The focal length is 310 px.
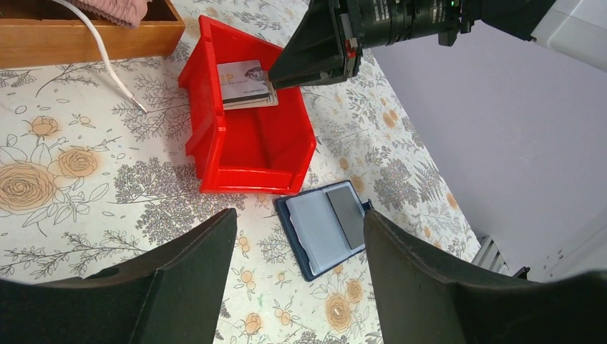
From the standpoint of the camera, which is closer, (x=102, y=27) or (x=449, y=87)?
(x=102, y=27)

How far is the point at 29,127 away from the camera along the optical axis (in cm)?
24.7

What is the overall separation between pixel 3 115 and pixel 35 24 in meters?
0.075

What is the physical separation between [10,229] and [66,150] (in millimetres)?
73

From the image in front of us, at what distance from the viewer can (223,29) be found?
0.329m

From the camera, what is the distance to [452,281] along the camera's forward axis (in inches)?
2.53

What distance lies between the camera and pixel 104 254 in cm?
24.2

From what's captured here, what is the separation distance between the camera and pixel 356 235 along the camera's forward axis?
43.0 centimetres

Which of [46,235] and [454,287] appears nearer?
[454,287]

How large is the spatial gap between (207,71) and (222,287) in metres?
0.239

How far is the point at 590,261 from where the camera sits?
346mm

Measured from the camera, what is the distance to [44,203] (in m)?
0.232

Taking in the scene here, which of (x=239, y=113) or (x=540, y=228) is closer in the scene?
(x=239, y=113)

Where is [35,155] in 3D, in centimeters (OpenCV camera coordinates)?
(-21.4, -1.5, 24.1)

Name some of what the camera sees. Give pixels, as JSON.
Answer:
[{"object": "white cable", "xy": [113, 73]}]

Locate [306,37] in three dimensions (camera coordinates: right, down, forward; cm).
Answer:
(0.1, -14.2, 31.6)

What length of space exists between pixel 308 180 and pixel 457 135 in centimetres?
50.4

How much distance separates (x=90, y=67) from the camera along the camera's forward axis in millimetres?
300
